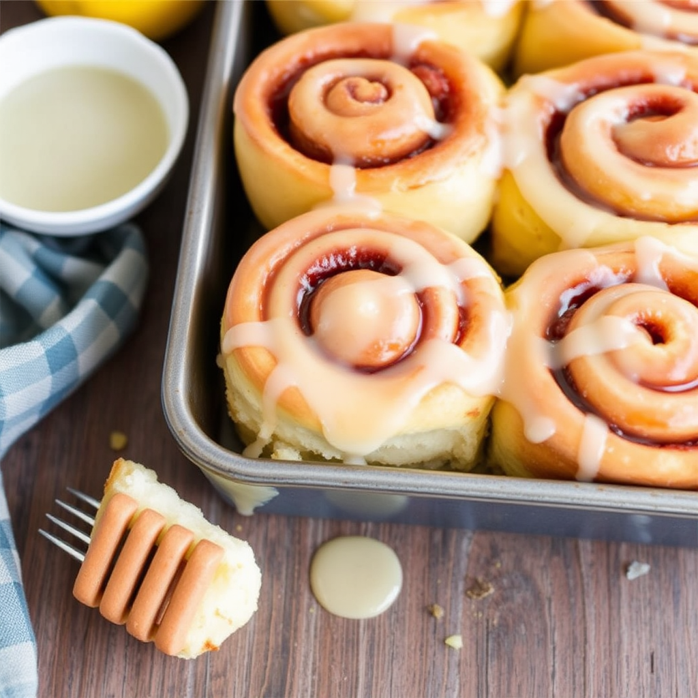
**Question:** What's the drop of glaze on table's width?
**Answer:** approximately 28 mm

**Question:** Width of the swirl center of roll at [359, 112] please.
**Answer:** approximately 45 mm

**Question:** Give me the range from the camera to the drop of glaze on table.
**Answer:** approximately 403 mm

**Question:** Planning a pinch grasp on the white icing drizzle at [595, 339]: how wide is it?
**Answer:** approximately 9 mm

